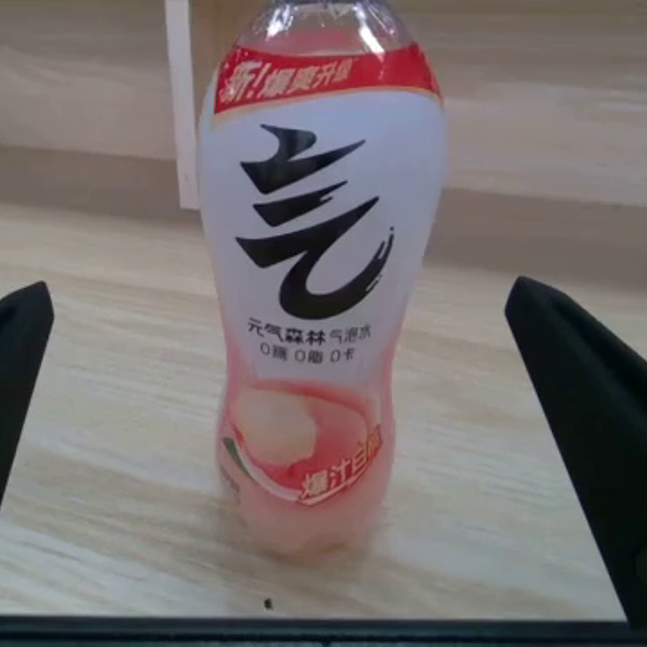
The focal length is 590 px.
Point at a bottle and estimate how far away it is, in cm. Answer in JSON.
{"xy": [317, 286], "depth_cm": 14.7}
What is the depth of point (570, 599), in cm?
20.7
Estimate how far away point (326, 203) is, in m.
0.133
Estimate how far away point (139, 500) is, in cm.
24.6
